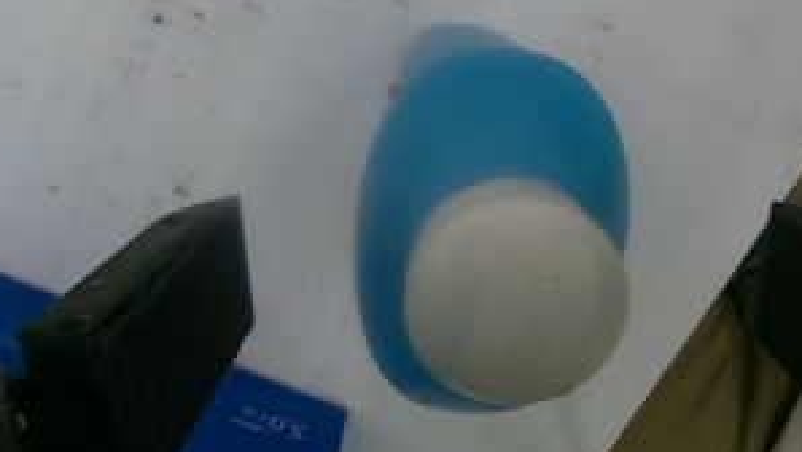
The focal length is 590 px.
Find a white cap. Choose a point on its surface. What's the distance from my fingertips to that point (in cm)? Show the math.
Where the fingertips would meet: pixel (491, 225), depth ≈ 11.4 cm
White cap: pixel (515, 291), depth ≈ 7.3 cm
Ahead = object depth - fingertip depth = 7.3 - 11.4 = -4.1 cm
Right of the fingertips ≈ 0.0 cm
Down from the fingertips ≈ 0.6 cm
Total distance = sqrt(ahead^2 + right^2 + down^2) = sqrt((-4.1)^2 + 0.0^2 + 0.6^2) = 4.1 cm
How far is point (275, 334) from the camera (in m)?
0.290
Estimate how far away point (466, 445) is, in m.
0.312
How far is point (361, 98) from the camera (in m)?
0.260
